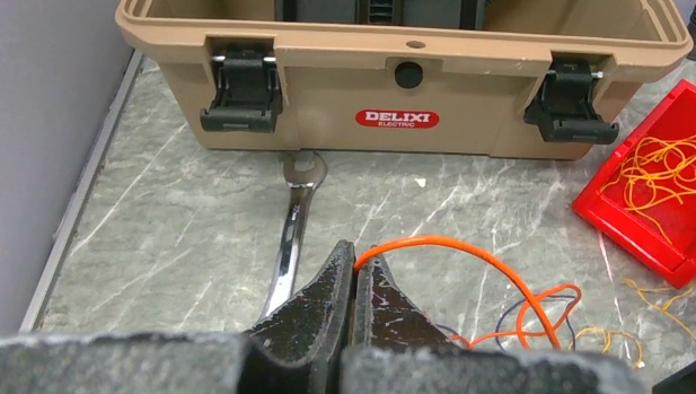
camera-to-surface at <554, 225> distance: 0.475 m
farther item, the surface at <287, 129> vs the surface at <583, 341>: the surface at <287, 129>
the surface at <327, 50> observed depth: 0.356 m
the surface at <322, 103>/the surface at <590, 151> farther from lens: the surface at <590, 151>
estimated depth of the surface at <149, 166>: 0.511 m
